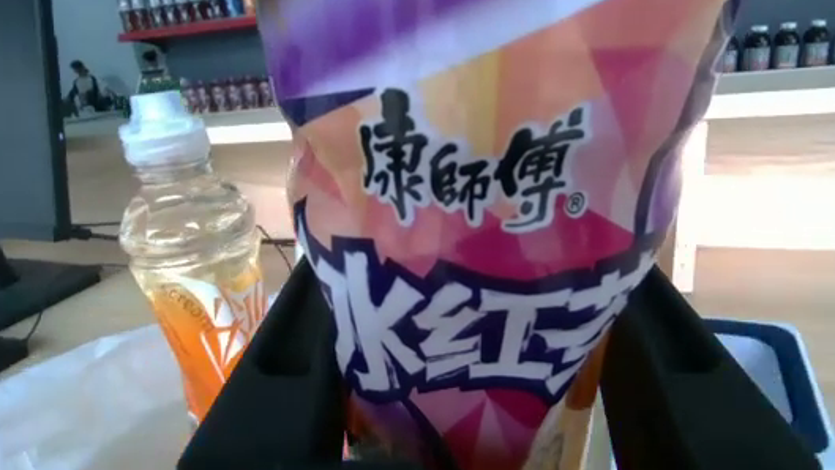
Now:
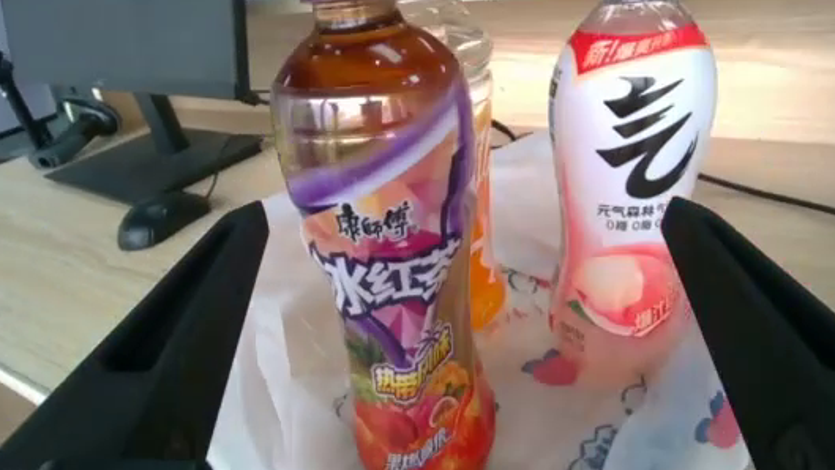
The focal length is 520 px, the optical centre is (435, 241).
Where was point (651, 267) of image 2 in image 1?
hidden
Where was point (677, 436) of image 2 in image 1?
out of view
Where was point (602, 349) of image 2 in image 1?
out of view
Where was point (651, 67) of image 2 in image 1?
hidden
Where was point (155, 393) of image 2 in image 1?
on the gripper
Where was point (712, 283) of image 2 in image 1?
on the gripper
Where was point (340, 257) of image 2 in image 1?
moved
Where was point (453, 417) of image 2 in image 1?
out of view
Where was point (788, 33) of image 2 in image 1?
hidden
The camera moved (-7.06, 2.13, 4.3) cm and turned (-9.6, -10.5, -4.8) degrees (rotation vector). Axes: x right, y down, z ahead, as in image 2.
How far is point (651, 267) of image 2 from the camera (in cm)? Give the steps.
Same point in image 1: hidden, so can't triangulate
Estimated depth ≈ 23.4 cm
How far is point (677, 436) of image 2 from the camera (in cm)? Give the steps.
Same point in image 1: out of view, so can't triangulate
Estimated depth ≈ 22.5 cm
